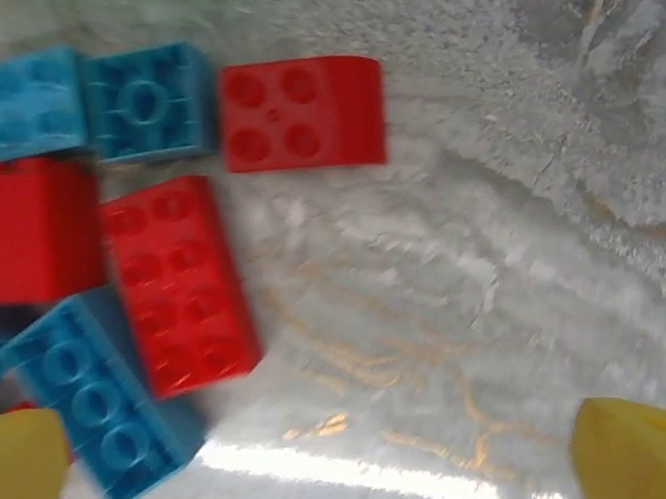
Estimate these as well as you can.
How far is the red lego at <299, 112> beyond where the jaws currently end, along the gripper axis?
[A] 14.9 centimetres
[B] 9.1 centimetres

B

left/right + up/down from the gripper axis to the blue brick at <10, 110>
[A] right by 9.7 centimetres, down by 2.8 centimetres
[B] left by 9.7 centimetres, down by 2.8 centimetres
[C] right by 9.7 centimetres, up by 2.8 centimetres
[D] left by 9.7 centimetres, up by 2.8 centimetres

D

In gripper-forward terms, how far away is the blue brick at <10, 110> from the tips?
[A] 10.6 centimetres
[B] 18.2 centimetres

A

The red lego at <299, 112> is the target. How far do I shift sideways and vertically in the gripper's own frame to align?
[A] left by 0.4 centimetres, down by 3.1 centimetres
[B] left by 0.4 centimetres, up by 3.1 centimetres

B

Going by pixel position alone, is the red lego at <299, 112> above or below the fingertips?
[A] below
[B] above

B

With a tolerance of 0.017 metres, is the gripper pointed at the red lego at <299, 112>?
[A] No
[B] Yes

A

